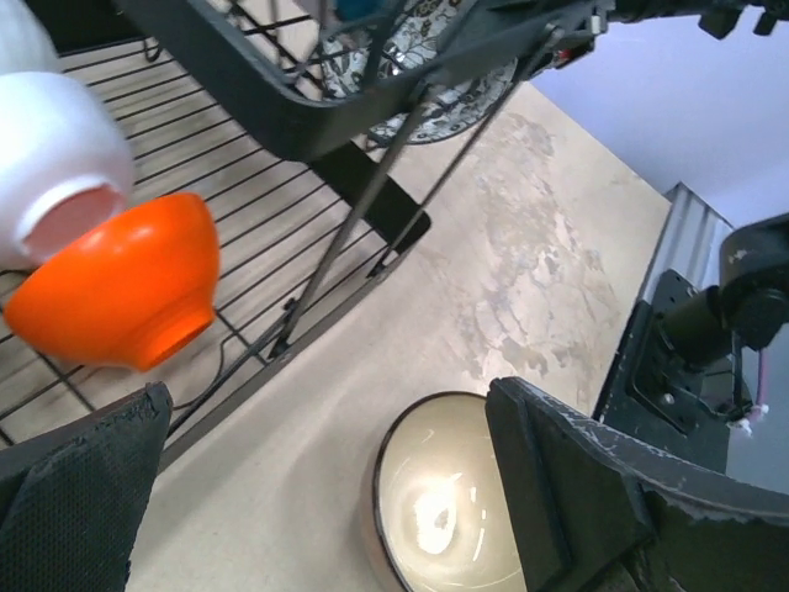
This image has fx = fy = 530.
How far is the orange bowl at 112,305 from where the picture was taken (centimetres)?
Around 23.1 centimetres.
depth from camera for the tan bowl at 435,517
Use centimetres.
Around 33.3 centimetres.
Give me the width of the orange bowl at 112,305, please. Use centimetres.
Around 9.7 centimetres.
